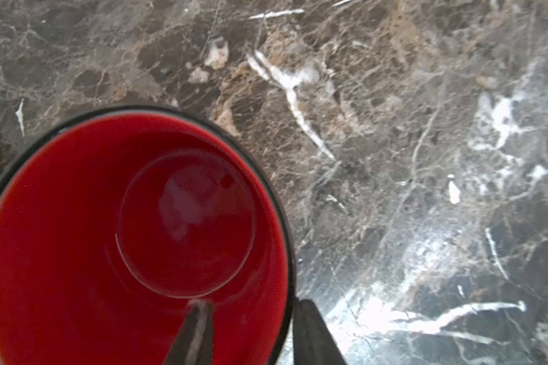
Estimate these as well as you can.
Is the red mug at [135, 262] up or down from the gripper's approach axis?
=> down
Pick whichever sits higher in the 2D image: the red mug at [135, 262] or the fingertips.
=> the red mug at [135, 262]
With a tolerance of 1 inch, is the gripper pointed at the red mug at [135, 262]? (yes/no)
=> no
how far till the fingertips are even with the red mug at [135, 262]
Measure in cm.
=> 5.1 centimeters
